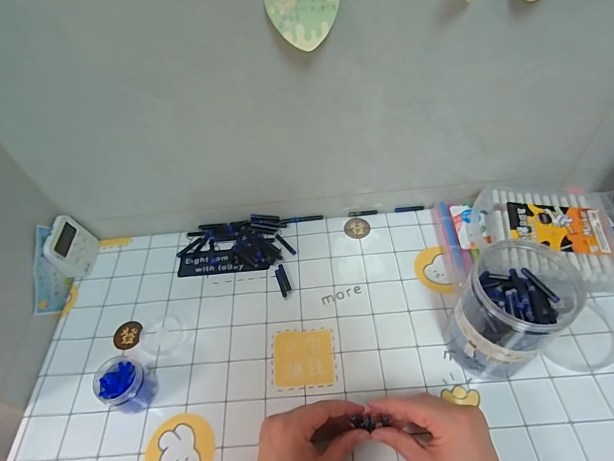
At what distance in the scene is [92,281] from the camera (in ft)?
1.929

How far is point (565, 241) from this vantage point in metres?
0.511

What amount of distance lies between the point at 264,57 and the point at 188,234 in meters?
0.322

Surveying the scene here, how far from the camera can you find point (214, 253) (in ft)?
1.970

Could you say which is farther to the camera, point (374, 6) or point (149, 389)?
point (149, 389)

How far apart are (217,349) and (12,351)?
0.246 metres

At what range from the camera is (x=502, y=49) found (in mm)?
428

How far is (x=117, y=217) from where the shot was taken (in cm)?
61.2

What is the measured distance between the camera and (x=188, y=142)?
1.712ft

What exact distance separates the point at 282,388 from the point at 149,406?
0.163m

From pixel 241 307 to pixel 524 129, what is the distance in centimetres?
46.6

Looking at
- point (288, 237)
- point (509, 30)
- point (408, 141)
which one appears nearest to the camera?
point (509, 30)

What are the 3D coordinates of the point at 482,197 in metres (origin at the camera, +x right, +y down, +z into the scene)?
(0.265, -0.050, 0.575)

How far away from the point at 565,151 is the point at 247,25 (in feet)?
1.576

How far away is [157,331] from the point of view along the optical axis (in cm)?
52.4

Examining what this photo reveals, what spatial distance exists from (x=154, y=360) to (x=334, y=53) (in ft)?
1.436

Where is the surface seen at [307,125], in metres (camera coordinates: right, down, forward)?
(0.001, -0.137, 0.493)

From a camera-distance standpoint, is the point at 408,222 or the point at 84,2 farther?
the point at 408,222

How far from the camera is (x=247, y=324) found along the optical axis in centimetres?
52.2

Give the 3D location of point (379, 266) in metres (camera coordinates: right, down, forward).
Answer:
(0.108, 0.053, 0.566)

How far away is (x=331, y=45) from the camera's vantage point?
0.409 m

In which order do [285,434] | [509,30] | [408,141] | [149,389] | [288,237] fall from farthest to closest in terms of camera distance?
[288,237] > [408,141] > [149,389] > [509,30] > [285,434]

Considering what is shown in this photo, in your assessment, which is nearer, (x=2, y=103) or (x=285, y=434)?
(x=285, y=434)
